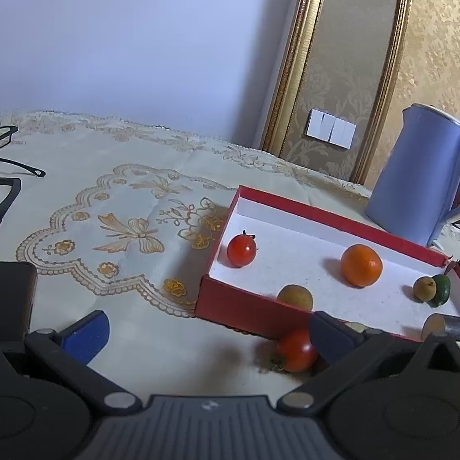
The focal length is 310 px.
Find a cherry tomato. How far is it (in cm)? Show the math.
Position in the image: (242, 248)
Opposite edges: (228, 259), (254, 241)
Apparent size = sqrt((254 - 228)**2 + (259 - 241)**2) = 32 px
Actual size ~ 2.7 cm
Depth = focal length * actual size / apparent size = 310 * 2.7 / 32 = 26.2 cm
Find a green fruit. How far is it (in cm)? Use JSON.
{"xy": [443, 286], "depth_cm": 26.6}
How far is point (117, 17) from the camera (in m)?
0.75
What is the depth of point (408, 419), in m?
0.04
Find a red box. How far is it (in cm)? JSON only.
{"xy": [294, 232], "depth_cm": 34.2}
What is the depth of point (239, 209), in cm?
34.9
